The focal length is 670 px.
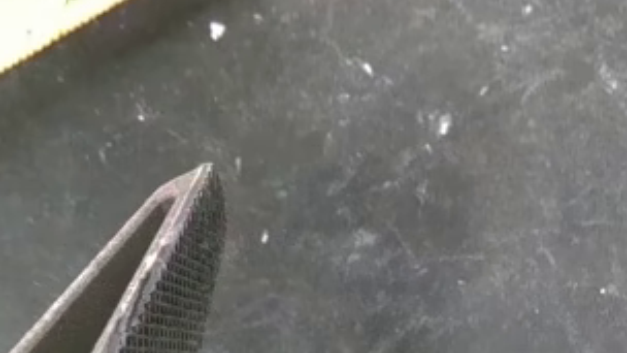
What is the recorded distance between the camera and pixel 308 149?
24.2 cm

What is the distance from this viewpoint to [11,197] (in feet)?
0.76

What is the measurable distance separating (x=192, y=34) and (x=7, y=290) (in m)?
0.11

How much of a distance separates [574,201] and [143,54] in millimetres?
167

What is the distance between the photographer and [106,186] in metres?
0.23

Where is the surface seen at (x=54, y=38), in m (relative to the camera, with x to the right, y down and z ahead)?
(-0.089, -0.048, 0.250)

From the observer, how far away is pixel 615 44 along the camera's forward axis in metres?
0.27

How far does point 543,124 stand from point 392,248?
0.260 feet

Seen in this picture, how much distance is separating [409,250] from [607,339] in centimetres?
7.8

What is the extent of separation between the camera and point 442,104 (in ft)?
0.82

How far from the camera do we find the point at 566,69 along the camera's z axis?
260 millimetres

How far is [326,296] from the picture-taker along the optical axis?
0.22 m

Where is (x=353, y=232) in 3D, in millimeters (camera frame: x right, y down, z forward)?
(15, 19, 232)

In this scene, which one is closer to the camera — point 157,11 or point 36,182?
point 36,182

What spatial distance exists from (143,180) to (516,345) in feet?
0.46

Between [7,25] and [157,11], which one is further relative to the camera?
[157,11]

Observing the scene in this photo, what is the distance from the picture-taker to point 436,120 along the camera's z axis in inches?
9.78

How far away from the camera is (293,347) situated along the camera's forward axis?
0.712 feet

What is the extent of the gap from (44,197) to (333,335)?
0.342ft

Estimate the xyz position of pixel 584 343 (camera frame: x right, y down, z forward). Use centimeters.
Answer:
(9.5, 5.9, 22.1)
